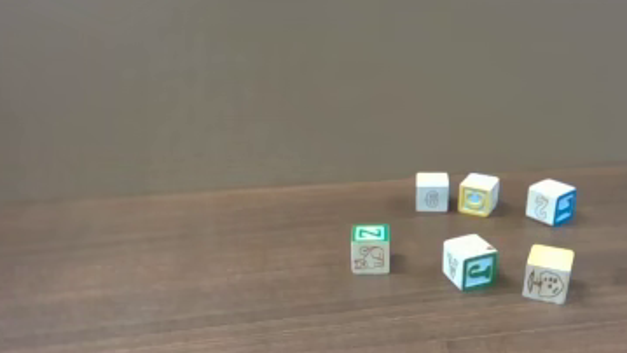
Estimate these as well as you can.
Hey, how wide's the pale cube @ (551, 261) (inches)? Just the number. 1.2
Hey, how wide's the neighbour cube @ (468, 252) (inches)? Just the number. 1.5
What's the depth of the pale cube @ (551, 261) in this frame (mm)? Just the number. 409
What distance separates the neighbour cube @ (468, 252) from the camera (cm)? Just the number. 42.8
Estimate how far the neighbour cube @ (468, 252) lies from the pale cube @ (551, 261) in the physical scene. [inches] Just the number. 2.3
